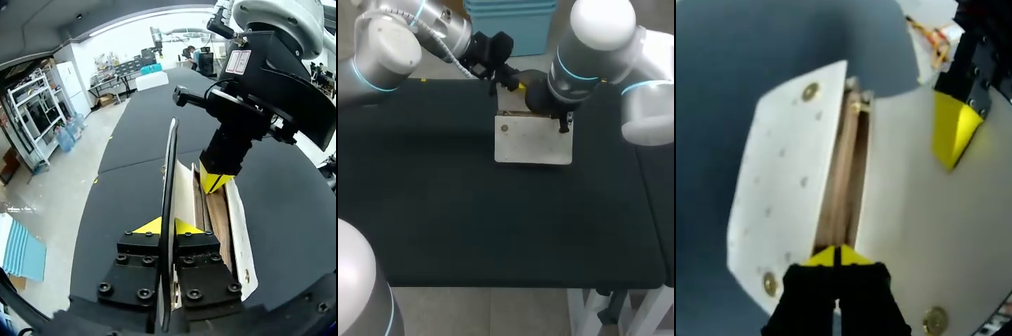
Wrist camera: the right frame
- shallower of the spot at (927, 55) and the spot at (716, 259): The spot at (716, 259)
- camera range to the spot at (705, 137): 16 centimeters
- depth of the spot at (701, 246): 14 centimeters
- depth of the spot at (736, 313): 14 centimeters
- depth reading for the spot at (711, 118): 17 centimeters
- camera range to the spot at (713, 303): 13 centimeters
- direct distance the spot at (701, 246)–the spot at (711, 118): 16 centimeters
